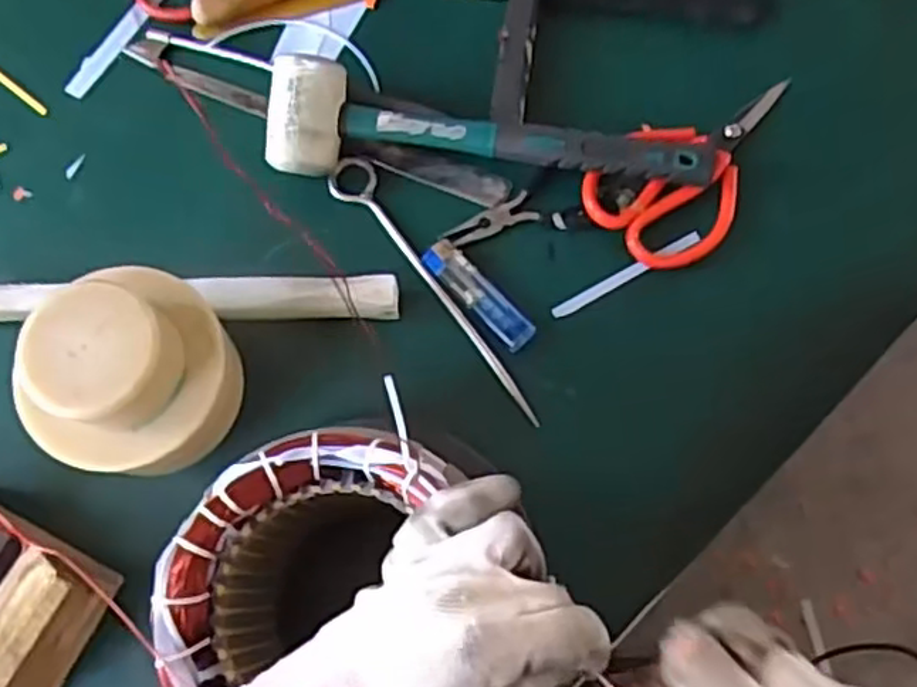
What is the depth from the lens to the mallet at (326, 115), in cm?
55.2
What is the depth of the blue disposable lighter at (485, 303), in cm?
54.9
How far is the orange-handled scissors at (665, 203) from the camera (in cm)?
56.1
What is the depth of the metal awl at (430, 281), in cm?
55.4
